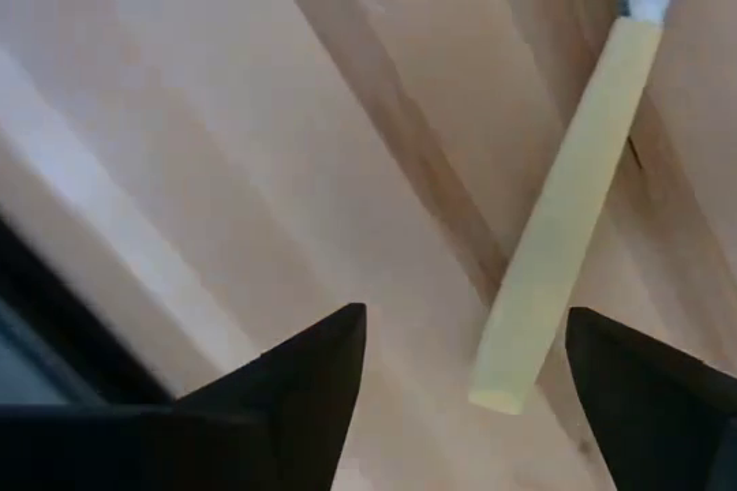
> what is distance of the cream handle to the camera
The cream handle sits 10.7 cm from the camera.
> Could you tell me the side and height adjustment to line the gripper up with the cream handle?
To center the cream handle on the tool axis, the gripper moves 2.2 cm to the right and 2.2 cm up.
